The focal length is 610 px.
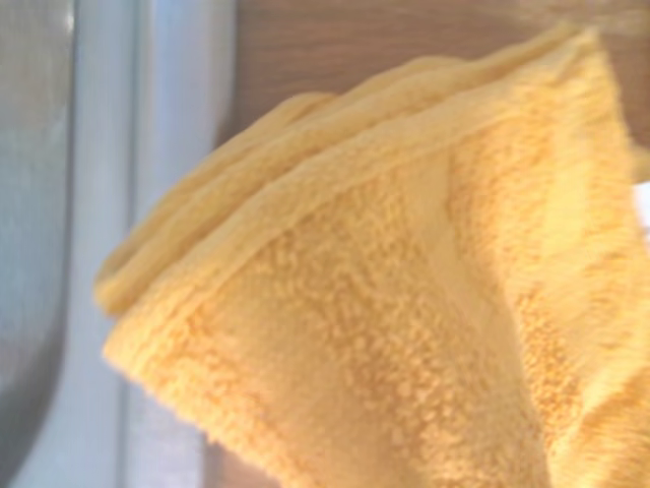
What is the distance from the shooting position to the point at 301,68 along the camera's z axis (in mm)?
187

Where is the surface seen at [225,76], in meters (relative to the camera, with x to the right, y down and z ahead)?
(-0.032, -0.051, 0.181)

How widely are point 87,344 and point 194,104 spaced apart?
75 millimetres

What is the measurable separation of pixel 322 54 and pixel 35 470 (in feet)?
0.477

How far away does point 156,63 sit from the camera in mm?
177

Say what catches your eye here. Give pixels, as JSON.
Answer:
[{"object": "towel", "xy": [405, 334]}]

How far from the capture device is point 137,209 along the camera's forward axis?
0.175 metres

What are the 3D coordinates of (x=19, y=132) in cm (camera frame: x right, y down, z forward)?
(-8.6, -3.2, 16.9)

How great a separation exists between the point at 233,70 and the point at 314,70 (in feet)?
0.081

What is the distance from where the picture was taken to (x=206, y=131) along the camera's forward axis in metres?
0.180

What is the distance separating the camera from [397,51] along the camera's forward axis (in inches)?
7.61

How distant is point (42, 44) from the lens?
170 millimetres

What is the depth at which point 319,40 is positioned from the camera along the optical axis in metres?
0.188

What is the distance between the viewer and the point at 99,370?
0.566 ft

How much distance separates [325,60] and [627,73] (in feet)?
0.345
